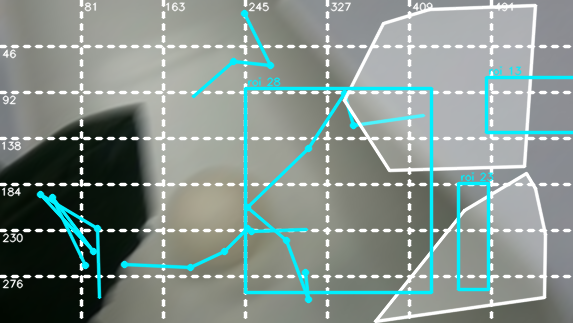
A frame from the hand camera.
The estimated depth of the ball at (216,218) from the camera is 18.4 centimeters.
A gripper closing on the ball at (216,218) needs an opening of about 3.8 centimeters.
